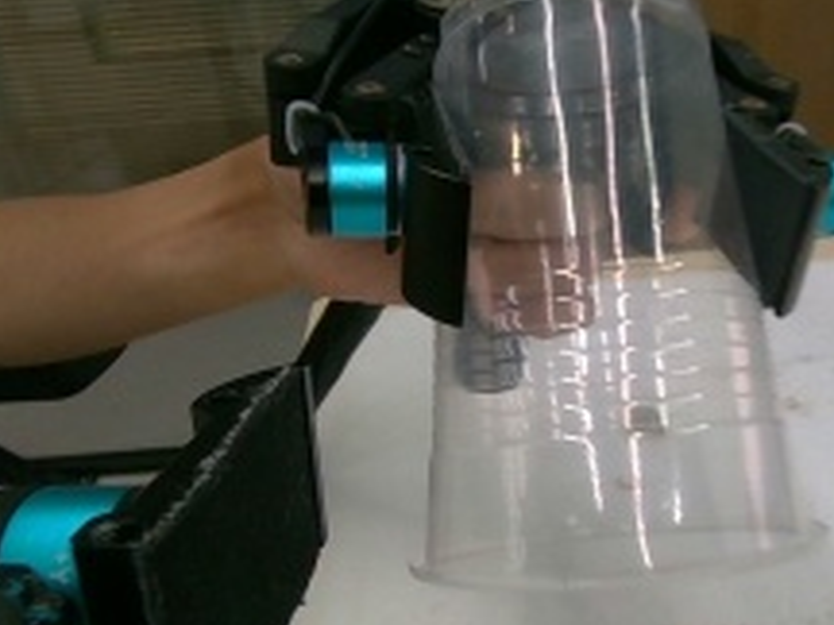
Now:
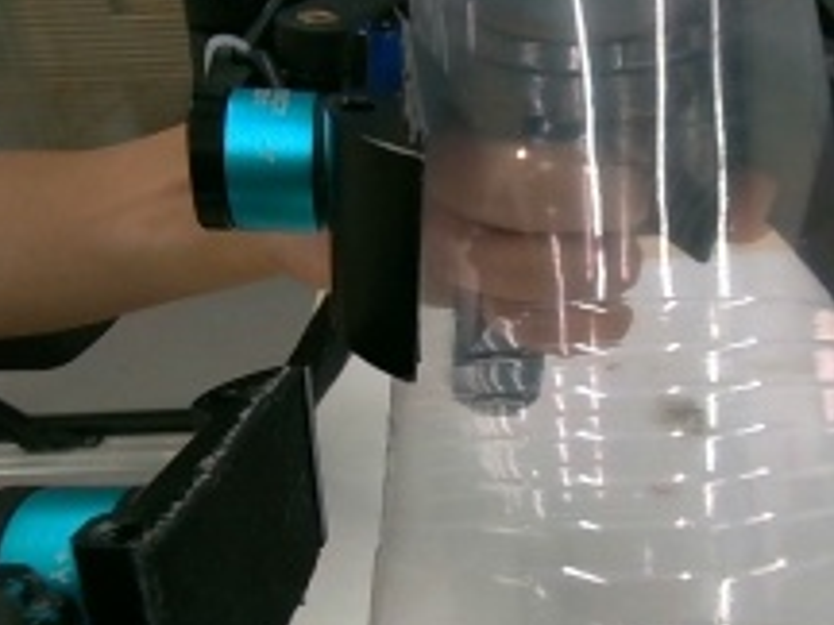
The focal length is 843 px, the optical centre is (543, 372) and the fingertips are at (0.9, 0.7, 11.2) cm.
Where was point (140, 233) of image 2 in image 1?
[168, 260]
